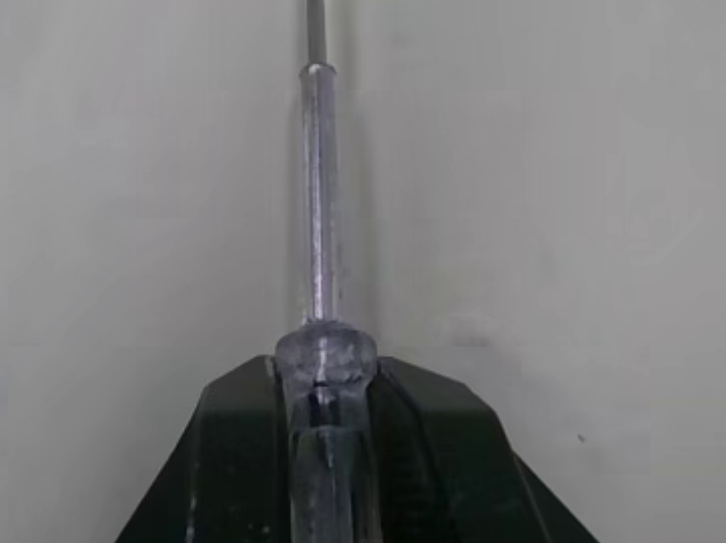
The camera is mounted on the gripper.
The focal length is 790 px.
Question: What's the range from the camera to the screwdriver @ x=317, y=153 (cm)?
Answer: 11.6 centimeters

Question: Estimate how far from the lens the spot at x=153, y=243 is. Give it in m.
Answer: 0.111 meters

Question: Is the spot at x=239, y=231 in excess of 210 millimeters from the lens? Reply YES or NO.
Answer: NO

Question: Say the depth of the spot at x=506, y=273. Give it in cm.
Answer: 11.0 centimeters

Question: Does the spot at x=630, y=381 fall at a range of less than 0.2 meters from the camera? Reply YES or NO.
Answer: YES

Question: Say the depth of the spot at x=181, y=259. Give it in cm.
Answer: 11.0 centimeters

